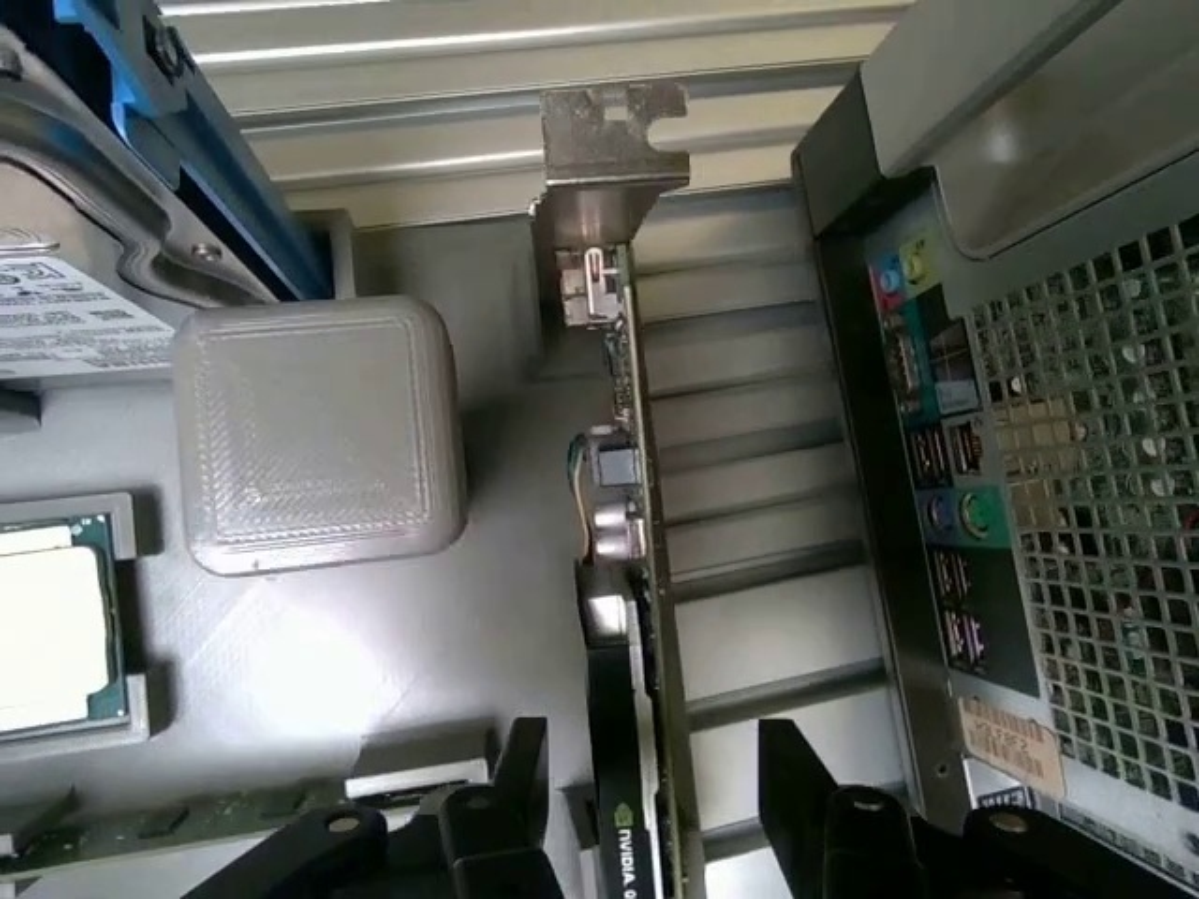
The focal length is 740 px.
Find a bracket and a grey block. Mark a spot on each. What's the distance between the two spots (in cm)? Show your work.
Bracket: at (609, 163), depth ≈ 9.5 cm
Grey block: at (319, 435), depth ≈ 7.8 cm
Difference across the image ≈ 4.7 cm
Depth difference = 9.5 - 7.8 = 1.7 cm
Straight-line distance = √(difference across the image² + depth difference²) = √(4.7² + 1.7²) = 5.0 cm
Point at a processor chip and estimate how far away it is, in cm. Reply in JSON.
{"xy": [59, 647], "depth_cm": 18.4}
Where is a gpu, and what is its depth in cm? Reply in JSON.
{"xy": [628, 560], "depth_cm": 14.7}
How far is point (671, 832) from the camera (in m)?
0.141
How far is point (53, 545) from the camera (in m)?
0.188
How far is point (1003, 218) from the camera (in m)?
0.167
